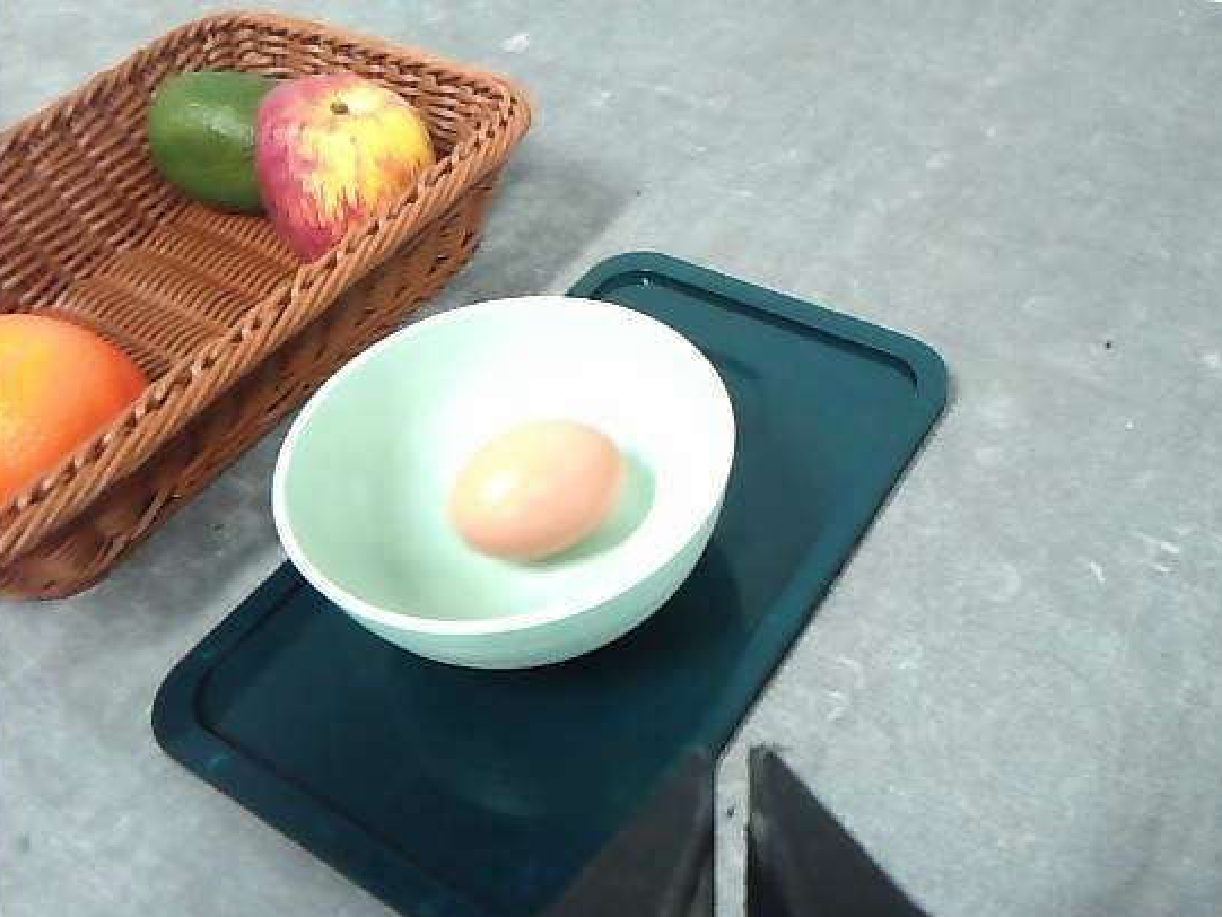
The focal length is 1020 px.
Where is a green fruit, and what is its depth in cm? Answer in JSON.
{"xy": [208, 129], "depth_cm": 42.8}
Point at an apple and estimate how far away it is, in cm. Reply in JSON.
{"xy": [342, 154], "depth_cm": 39.7}
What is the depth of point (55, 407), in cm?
32.7
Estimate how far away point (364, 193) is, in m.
0.399
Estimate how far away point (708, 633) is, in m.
0.326
